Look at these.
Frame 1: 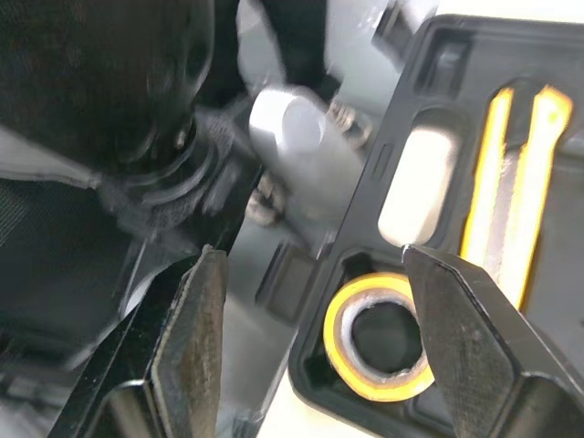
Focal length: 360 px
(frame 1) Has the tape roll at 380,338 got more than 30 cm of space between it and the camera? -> no
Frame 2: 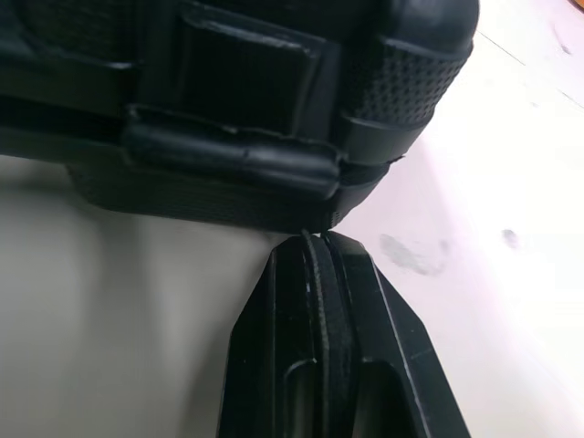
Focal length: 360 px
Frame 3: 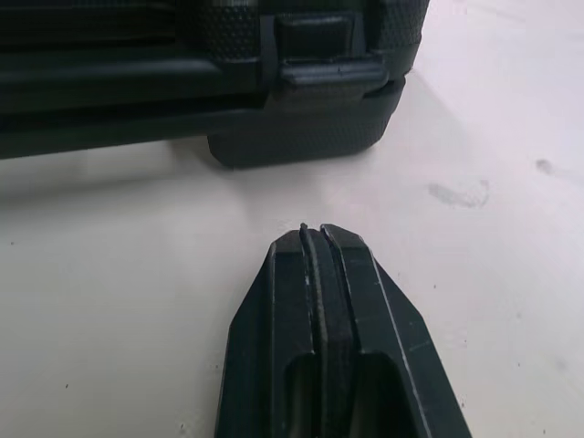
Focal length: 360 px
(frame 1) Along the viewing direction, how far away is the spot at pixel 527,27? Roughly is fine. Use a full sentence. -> The spot at pixel 527,27 has a depth from the camera of 21 cm.
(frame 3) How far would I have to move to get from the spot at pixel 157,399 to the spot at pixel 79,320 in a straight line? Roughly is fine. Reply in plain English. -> Straight-line distance, the spot at pixel 157,399 to the spot at pixel 79,320: 3 cm.
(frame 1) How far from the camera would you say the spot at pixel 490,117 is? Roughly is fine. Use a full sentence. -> The camera is separated from the spot at pixel 490,117 by 20 cm.
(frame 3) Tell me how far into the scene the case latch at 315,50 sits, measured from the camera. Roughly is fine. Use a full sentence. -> The photo places the case latch at 315,50 at a depth of 8 cm.
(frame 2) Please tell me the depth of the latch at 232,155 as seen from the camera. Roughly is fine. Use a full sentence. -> Measured from the camera, the latch at 232,155 is 6 cm away.
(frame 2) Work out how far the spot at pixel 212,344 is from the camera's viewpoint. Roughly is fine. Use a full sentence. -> The camera sees the spot at pixel 212,344 at a depth of 8 cm.
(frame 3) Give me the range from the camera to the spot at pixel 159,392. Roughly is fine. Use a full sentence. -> The spot at pixel 159,392 sits 9 cm from the camera.
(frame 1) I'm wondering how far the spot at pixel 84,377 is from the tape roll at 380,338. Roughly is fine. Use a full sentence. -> As the crow flies, the tape roll at 380,338 to the spot at pixel 84,377 is 13 cm.
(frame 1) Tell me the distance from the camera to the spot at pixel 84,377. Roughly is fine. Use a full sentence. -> The depth at the spot at pixel 84,377 is 6 cm.
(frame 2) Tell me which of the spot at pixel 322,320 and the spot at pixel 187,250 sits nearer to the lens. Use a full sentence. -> Comparing how far the spot at pixel 322,320 and the spot at pixel 187,250 are from the camera, the nearer is the spot at pixel 322,320.
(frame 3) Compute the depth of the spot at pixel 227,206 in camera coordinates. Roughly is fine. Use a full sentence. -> The distance from the camera to the spot at pixel 227,206 is 12 cm.
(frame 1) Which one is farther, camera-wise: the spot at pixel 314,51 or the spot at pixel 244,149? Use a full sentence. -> Between the spot at pixel 244,149 and the spot at pixel 314,51, the one that lies farther from the camera is the spot at pixel 314,51.
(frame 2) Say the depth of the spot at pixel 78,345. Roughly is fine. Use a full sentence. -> The spot at pixel 78,345 lies at roughly 7 cm from the camera.
